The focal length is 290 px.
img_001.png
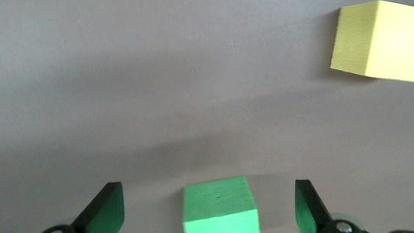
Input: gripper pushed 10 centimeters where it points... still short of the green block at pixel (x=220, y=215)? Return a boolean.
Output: False
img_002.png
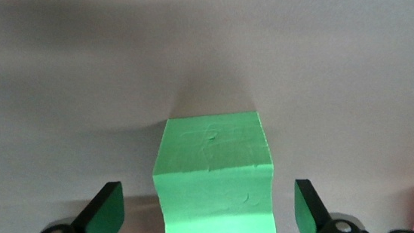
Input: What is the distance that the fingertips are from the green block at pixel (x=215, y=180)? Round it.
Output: Roughly 2 centimeters
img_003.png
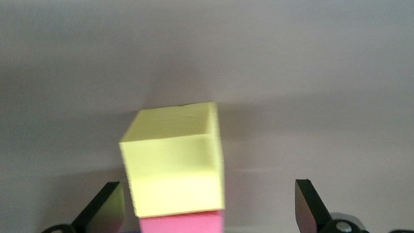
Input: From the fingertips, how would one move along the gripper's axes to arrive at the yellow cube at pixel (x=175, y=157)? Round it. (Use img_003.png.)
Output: 2 centimeters to the left, then 1 centimeter up, then 3 centimeters forward
